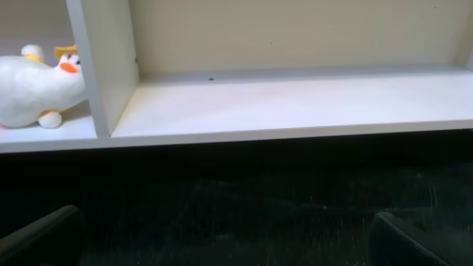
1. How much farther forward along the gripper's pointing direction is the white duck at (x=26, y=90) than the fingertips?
0.203 m.
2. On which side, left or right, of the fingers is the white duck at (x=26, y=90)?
Left.
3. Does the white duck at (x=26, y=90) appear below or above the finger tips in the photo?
Above.
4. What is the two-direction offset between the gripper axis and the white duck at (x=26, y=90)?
Left 0.205 m, down 0.040 m.
